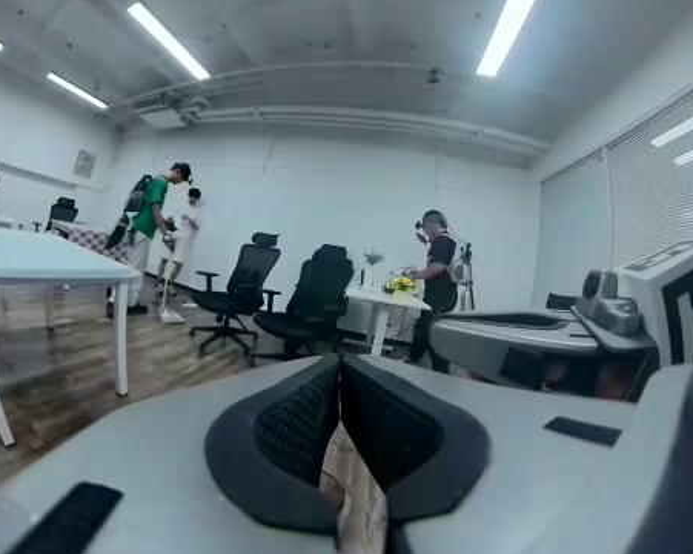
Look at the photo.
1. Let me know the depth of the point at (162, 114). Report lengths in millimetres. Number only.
2573
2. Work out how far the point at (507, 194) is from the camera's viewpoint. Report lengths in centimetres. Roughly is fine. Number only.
263
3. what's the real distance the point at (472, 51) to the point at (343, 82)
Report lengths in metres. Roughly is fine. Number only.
1.74
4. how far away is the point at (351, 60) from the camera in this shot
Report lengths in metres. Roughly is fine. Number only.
2.38
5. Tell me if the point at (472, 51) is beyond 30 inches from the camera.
Yes.
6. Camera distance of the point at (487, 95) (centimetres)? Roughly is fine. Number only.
218
